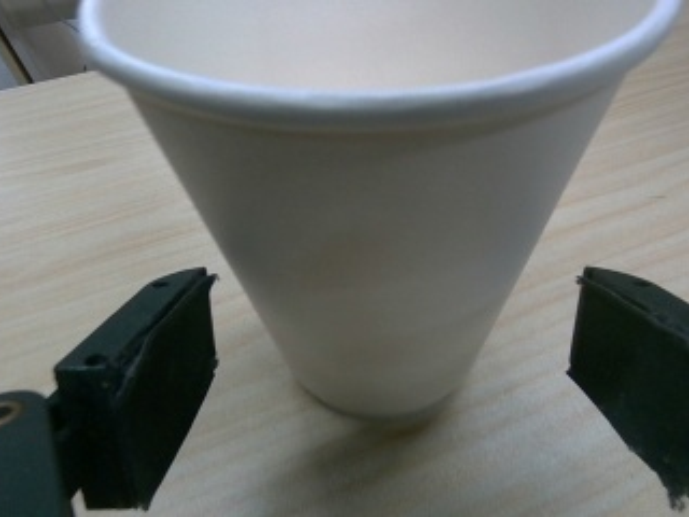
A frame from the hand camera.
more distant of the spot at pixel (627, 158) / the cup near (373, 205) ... spot at pixel (627, 158)
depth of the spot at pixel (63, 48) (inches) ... 48
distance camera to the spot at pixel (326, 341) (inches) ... 4
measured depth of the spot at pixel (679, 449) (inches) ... 3
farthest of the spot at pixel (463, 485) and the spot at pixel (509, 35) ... spot at pixel (463, 485)
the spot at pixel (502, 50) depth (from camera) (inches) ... 4
